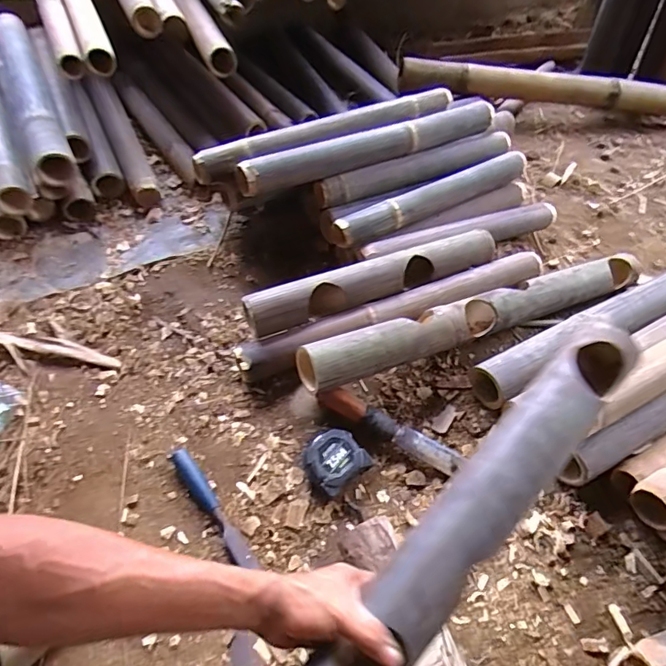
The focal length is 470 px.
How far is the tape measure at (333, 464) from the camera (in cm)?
69.0
